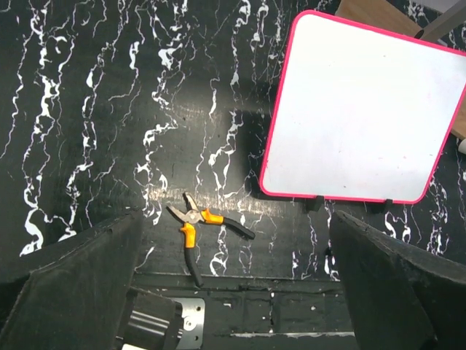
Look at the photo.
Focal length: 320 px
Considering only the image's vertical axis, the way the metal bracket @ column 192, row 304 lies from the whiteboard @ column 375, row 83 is down.
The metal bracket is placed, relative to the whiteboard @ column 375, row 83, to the left in this shot.
